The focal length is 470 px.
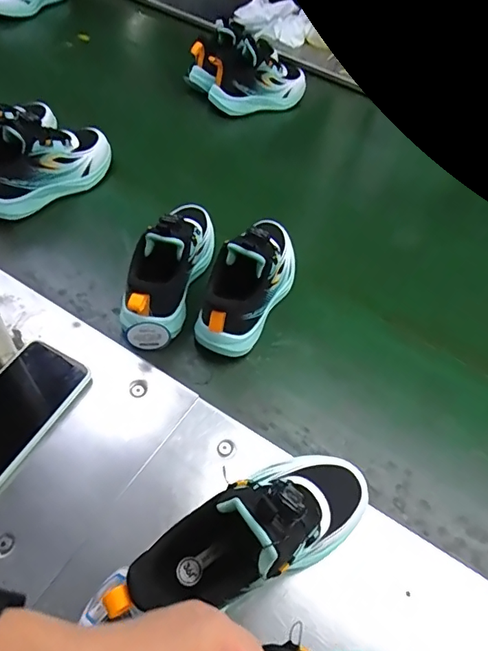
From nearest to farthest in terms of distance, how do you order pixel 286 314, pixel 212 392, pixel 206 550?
1. pixel 206 550
2. pixel 212 392
3. pixel 286 314

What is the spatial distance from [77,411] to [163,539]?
0.183m

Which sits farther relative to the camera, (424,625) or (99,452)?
(99,452)

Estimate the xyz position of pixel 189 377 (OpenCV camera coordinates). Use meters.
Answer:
(-0.061, 0.058, 0.521)

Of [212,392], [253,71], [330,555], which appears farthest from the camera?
[253,71]

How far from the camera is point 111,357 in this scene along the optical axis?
51.4 centimetres

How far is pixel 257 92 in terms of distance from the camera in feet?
2.688

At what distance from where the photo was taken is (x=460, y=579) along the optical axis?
41.4 centimetres

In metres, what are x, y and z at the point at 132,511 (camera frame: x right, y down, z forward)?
(-0.099, 0.167, 0.419)

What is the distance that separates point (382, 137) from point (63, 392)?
924 millimetres

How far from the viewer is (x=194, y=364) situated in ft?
1.754

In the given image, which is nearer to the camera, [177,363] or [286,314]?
[177,363]

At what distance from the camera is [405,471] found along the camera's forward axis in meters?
0.486

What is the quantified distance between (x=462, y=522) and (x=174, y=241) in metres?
0.408

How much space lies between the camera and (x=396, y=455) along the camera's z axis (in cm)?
49.6

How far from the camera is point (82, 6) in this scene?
104.8 cm

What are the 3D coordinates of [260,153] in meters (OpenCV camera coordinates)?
(0.034, -0.344, 0.938)

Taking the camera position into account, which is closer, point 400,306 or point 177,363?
point 177,363

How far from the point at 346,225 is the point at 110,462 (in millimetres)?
915

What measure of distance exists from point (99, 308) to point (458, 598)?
0.469 metres

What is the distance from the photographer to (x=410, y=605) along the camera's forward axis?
392 mm

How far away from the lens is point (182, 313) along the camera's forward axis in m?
0.545

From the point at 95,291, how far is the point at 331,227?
0.760 meters
